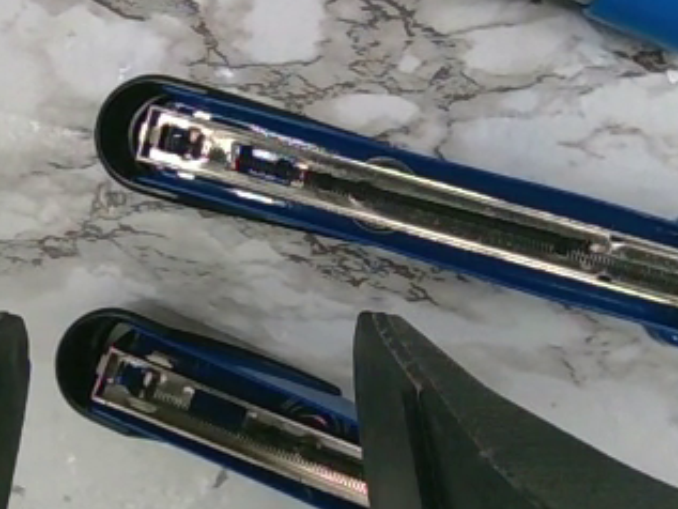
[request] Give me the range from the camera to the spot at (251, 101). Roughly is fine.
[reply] 8 inches
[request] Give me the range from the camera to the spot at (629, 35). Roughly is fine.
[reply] 9 inches
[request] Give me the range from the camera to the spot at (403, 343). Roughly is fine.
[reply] 5 inches
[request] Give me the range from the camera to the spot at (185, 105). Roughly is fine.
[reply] 8 inches
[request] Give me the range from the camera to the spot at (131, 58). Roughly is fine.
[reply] 9 inches
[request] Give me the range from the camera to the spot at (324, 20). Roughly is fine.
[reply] 9 inches
